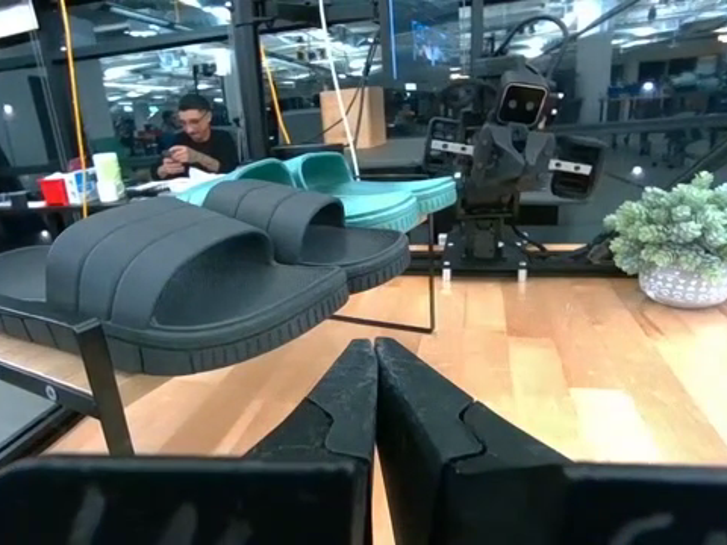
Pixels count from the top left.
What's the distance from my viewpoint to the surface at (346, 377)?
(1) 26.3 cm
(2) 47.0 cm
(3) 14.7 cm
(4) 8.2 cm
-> (4) 8.2 cm
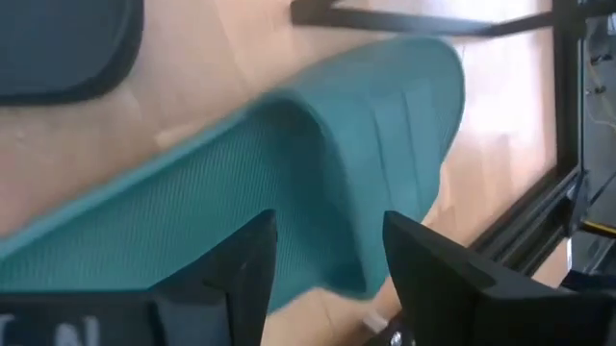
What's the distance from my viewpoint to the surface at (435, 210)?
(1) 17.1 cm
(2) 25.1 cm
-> (2) 25.1 cm
